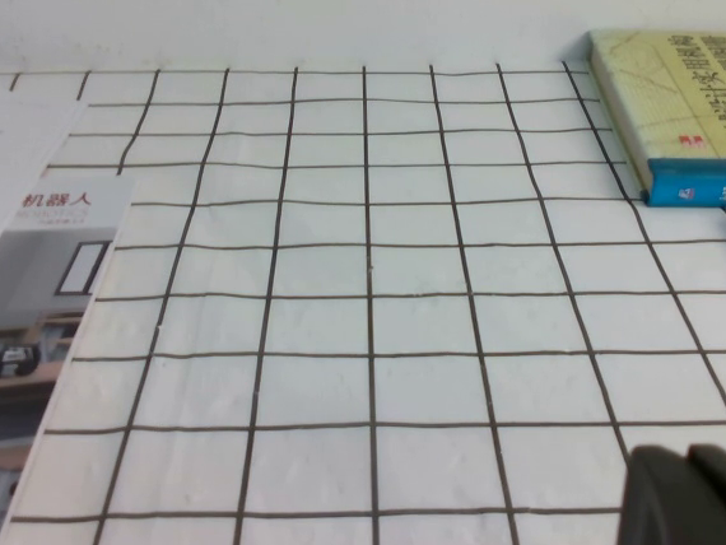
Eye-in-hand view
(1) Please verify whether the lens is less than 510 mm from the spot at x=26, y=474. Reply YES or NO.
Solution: YES.
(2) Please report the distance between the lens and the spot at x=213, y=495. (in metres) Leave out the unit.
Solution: 0.280
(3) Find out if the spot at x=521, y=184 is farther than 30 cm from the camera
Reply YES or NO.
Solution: YES.
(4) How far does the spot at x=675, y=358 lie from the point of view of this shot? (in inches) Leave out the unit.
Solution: 13.2
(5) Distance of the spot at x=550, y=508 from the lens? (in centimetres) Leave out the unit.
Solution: 27.7
